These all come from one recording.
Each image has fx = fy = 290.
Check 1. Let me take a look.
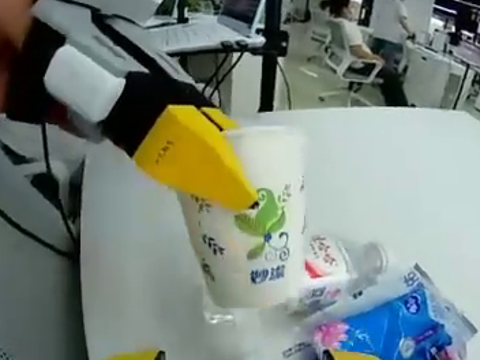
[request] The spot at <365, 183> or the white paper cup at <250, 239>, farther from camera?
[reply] spot at <365, 183>
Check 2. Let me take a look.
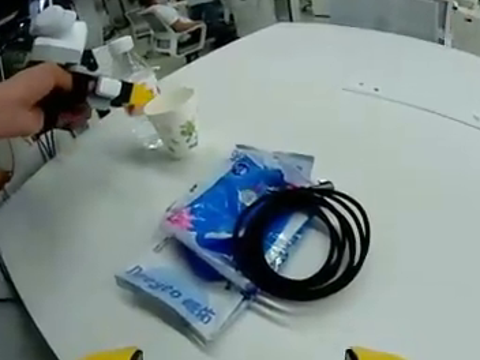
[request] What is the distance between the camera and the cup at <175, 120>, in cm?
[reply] 34.2
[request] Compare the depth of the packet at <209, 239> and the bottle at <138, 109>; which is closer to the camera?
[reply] packet
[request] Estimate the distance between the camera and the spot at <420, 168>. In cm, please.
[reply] 30.2
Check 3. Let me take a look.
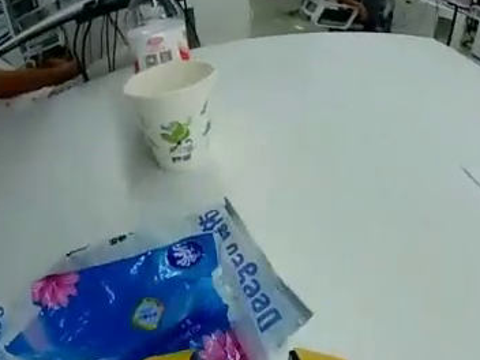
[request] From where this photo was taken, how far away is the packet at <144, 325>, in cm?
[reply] 12.8
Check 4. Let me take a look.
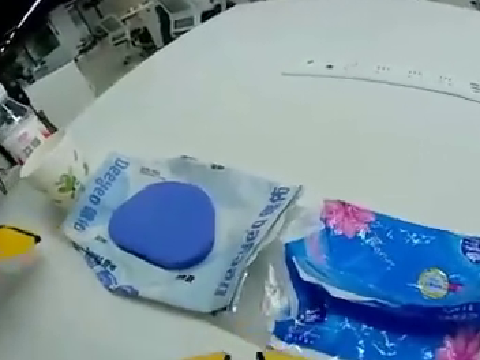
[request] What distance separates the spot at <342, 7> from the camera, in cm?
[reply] 59.3
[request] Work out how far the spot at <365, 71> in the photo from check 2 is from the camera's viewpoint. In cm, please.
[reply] 54.2
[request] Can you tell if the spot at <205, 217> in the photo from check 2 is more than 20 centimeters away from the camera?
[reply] yes
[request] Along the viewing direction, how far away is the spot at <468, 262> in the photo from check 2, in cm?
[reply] 19.9
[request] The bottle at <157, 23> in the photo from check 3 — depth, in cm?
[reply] 21.6
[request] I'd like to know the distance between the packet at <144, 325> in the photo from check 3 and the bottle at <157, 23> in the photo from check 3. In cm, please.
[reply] 22.9
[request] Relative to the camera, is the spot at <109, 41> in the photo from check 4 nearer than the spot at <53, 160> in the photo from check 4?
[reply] no
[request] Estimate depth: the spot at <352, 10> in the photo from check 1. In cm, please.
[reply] 196.6
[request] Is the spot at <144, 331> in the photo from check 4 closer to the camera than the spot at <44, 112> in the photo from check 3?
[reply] yes
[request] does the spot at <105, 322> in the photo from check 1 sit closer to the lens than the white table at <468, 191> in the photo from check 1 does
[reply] yes
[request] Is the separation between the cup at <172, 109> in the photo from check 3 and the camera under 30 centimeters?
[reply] yes
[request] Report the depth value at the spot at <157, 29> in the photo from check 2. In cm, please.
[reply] 238.1
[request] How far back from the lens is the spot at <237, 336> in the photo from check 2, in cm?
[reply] 19.8
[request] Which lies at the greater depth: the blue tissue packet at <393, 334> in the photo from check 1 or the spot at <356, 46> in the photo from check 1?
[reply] spot at <356, 46> in the photo from check 1
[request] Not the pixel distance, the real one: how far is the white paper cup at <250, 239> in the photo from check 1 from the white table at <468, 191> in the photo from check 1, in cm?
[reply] 48.8
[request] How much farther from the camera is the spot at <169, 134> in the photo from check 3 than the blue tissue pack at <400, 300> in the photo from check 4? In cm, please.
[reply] 10.2
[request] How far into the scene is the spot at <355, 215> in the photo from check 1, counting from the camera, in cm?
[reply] 32.6
